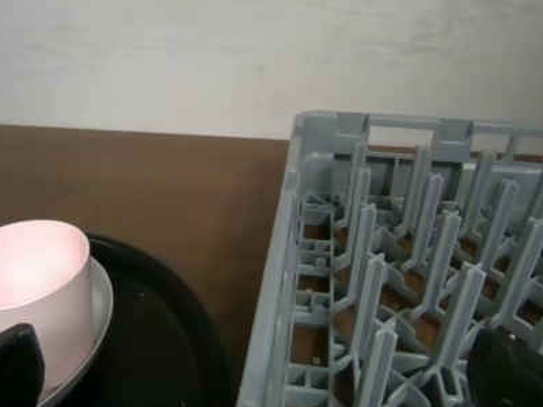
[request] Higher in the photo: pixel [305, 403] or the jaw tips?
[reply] the jaw tips
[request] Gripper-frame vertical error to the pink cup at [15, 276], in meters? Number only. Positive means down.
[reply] 0.093
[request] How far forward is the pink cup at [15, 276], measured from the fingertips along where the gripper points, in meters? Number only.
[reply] 0.155
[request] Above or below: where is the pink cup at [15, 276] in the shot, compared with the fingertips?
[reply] above
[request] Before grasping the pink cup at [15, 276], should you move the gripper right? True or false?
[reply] false
